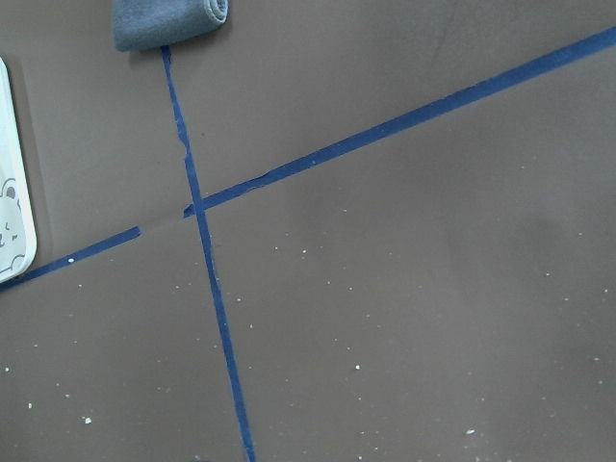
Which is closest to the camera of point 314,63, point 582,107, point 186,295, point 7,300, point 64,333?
point 582,107

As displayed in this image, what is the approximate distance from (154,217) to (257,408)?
0.622 feet

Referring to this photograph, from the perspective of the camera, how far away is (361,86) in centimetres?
31.5

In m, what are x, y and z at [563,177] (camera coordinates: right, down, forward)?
(0.147, -0.030, 0.257)

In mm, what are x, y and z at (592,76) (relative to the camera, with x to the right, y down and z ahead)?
(161, -87, 251)

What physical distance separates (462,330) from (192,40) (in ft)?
1.05

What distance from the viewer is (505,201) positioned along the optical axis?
271 millimetres

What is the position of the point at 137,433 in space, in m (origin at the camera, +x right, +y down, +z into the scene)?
(-0.158, 0.188, 0.409)

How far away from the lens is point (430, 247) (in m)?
0.29

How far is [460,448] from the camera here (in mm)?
281

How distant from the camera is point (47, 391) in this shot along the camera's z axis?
0.47 meters

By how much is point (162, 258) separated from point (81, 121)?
0.18 meters

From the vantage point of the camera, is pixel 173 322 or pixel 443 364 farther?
pixel 173 322

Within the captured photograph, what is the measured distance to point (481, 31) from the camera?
0.28m

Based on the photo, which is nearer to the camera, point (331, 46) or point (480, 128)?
point (480, 128)

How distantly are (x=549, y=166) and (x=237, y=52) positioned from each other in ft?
0.82

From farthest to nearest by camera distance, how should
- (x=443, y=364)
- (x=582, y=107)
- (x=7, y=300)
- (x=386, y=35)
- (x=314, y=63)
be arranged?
(x=7, y=300)
(x=314, y=63)
(x=386, y=35)
(x=443, y=364)
(x=582, y=107)

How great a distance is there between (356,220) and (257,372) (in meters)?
0.14

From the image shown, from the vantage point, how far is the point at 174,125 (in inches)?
15.52

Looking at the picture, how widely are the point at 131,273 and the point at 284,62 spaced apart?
0.776 feet

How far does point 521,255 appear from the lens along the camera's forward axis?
0.877 feet

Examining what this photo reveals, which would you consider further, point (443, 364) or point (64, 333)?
point (64, 333)

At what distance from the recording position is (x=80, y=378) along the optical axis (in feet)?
1.47
